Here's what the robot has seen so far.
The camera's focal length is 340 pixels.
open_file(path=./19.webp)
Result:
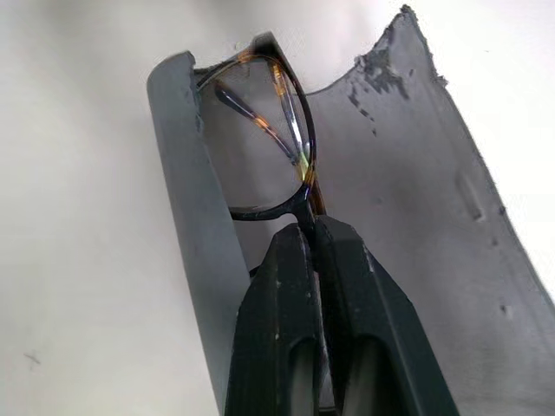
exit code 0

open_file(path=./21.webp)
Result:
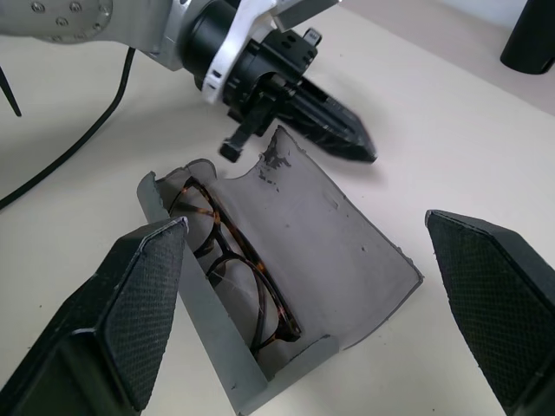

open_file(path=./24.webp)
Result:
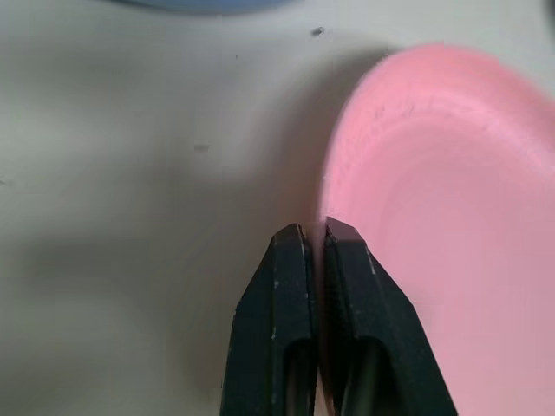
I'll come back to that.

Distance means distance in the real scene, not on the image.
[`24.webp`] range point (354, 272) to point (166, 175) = 2.8 inches
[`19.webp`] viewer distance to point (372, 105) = 6.4 inches
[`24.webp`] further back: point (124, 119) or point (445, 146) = point (445, 146)
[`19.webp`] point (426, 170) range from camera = 6.3 inches
